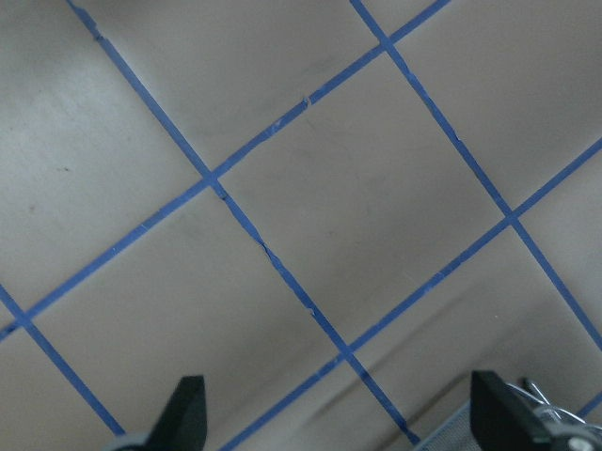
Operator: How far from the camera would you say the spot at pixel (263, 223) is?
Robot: 467 millimetres
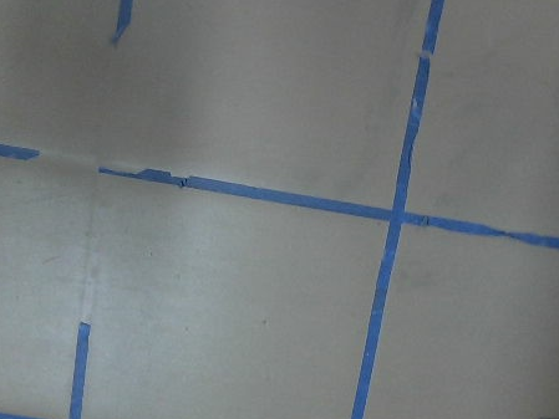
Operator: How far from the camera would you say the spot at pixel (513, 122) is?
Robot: 460 millimetres
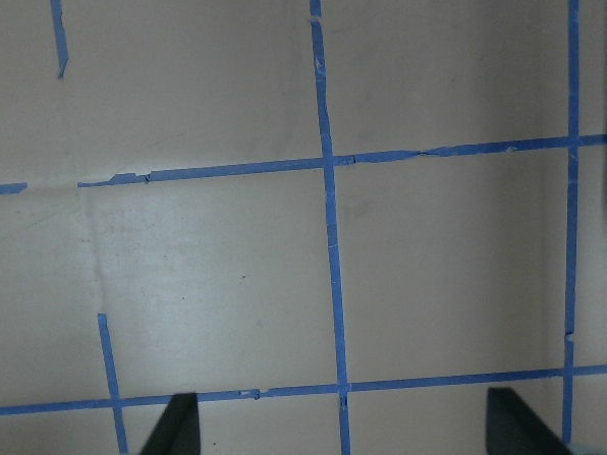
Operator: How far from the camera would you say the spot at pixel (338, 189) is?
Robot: 471 millimetres
